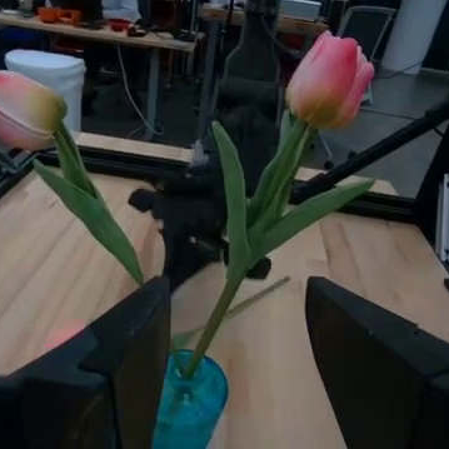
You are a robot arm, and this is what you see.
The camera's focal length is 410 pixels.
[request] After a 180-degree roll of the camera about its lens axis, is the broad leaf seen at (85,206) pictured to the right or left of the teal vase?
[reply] Right
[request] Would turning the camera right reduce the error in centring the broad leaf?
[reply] No
